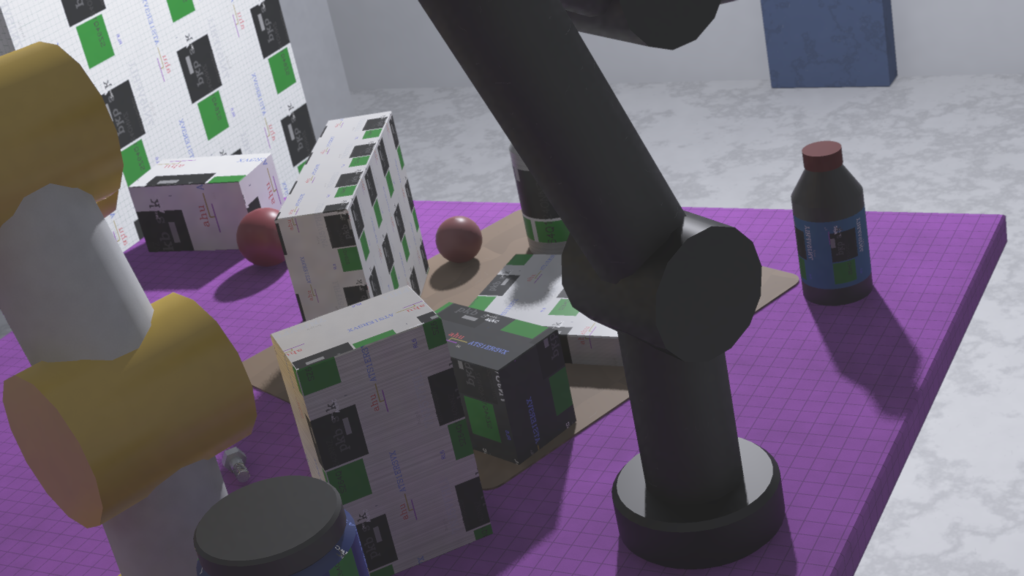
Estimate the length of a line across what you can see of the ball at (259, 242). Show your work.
Real span ~ 5.4 cm
Opposite edges: (255, 210), (262, 266)
Apparent span = sqrt((262 - 255)**2 + (266 - 210)**2) = 56 px
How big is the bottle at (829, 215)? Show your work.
Real span ~ 13.0 cm
Opposite edges: (820, 141), (840, 305)
Apparent span = sqrt((840 - 820)**2 + (305 - 141)**2) = 165 px
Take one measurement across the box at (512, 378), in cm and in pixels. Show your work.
Real span ~ 10.7 cm
Opposite edges: (494, 313), (533, 453)
Apparent span = sqrt((533 - 494)**2 + (453 - 313)**2) = 145 px
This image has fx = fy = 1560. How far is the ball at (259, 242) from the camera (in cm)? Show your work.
Depth = focal length * real span / apparent span = 1560 * 5.4 / 56 = 150.4 cm
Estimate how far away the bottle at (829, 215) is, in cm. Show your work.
Depth = focal length * real span / apparent span = 1560 * 13.0 / 165 = 122.9 cm
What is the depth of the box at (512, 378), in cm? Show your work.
Depth = focal length * real span / apparent span = 1560 * 10.7 / 145 = 115.1 cm
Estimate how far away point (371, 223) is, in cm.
124.2
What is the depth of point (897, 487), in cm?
224.9
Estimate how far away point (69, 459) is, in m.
0.879
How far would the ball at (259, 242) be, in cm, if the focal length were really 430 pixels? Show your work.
Depth = focal length * real span / apparent span = 430 * 5.4 / 56 = 41.5 cm
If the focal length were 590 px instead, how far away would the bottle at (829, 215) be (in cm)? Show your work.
Depth = focal length * real span / apparent span = 590 * 13.0 / 165 = 46.5 cm
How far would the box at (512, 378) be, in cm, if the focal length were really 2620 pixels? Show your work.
Depth = focal length * real span / apparent span = 2620 * 10.7 / 145 = 193.3 cm
